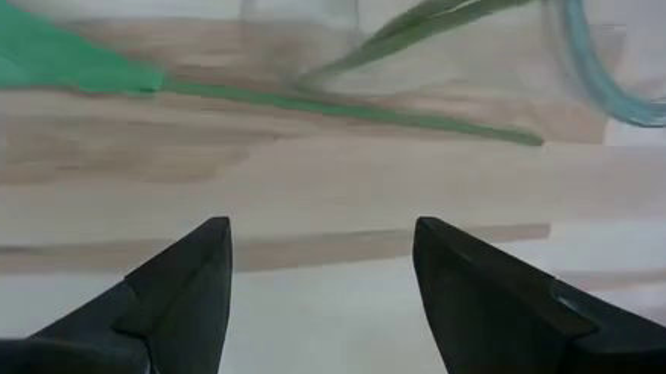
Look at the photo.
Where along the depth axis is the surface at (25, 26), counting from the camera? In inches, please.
5.9

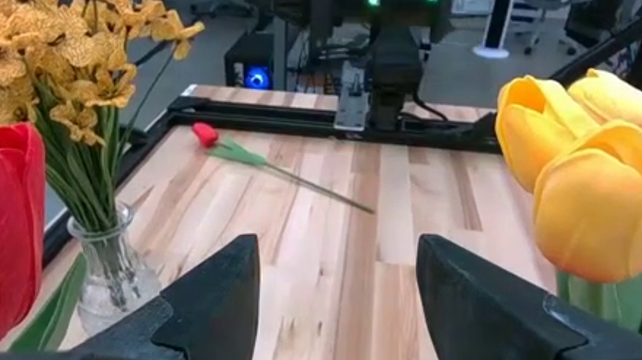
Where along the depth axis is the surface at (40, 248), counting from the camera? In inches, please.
3.8

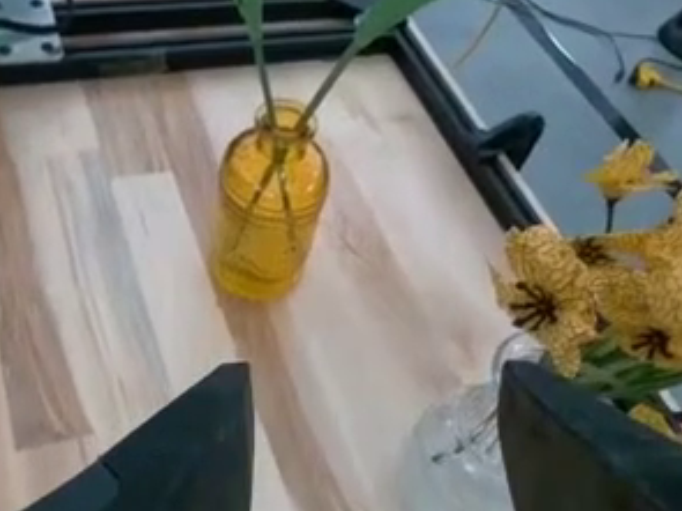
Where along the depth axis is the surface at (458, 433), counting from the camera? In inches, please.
15.0

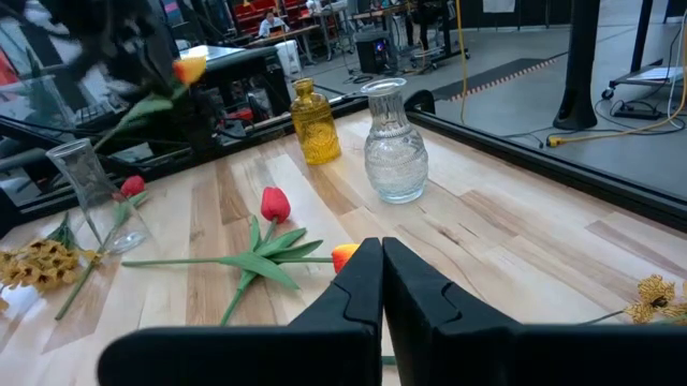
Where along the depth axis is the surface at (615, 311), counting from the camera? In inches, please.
9.1

